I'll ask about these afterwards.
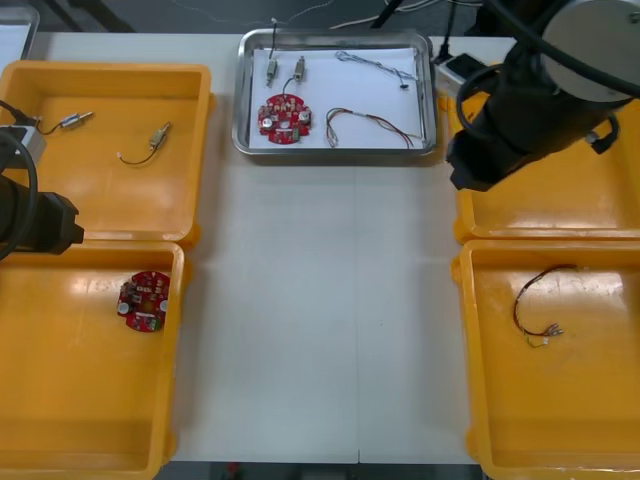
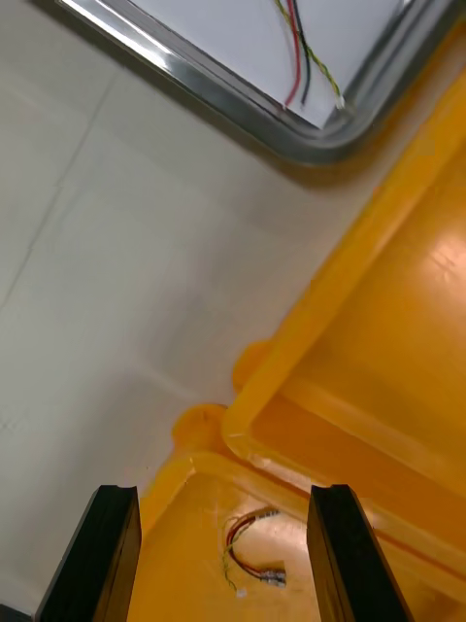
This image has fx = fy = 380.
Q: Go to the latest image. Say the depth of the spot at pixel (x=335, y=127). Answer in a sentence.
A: That's 22.4 cm.
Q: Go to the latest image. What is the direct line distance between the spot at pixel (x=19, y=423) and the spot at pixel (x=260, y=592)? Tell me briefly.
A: About 25.3 cm.
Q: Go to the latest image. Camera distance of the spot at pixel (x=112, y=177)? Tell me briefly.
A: Roughly 23.5 cm.
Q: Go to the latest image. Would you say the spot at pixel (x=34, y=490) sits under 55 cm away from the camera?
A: Yes.
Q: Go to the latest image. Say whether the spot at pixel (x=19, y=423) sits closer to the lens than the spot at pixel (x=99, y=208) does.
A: No.
